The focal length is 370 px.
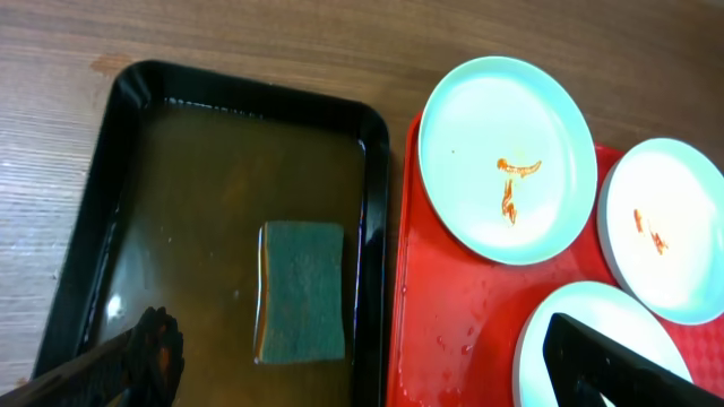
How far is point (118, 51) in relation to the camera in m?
0.273

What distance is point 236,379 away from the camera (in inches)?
9.45

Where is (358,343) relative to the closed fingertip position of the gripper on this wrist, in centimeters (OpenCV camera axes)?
(-0.3, 6.7, 17.2)

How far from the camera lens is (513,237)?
32.4 centimetres

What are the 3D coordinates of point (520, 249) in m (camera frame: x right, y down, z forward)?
(0.137, 0.039, 0.320)

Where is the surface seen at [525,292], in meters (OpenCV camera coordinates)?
(0.142, 0.077, 0.321)

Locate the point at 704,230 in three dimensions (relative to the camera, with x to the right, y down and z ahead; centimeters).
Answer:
(36.9, 2.8, 39.4)

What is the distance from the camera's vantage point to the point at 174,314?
23.9cm

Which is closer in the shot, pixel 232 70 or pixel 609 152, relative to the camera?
pixel 232 70

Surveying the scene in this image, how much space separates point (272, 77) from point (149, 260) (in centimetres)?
16.9

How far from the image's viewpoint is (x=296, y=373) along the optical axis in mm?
251

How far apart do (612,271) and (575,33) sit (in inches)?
11.18

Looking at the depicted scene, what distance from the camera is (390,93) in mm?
335

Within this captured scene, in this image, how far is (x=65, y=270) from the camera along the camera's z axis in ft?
0.665

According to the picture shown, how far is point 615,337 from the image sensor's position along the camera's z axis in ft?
1.084

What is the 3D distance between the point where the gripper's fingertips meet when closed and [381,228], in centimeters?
17.6

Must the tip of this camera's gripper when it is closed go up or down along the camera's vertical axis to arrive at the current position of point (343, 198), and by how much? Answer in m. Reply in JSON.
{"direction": "up", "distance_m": 0.039}

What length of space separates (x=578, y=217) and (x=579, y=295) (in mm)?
69

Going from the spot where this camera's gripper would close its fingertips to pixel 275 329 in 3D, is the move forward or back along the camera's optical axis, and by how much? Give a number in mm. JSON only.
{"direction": "forward", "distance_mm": 135}

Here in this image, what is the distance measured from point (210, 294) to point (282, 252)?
5.8 centimetres

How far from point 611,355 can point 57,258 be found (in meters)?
0.289

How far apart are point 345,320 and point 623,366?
0.219 meters

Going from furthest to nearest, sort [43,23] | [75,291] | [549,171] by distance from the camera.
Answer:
[549,171], [43,23], [75,291]

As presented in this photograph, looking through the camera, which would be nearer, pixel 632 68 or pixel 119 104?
pixel 119 104

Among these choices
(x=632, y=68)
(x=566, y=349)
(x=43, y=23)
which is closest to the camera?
(x=566, y=349)

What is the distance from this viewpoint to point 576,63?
42.1cm

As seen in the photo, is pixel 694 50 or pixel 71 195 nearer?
pixel 71 195
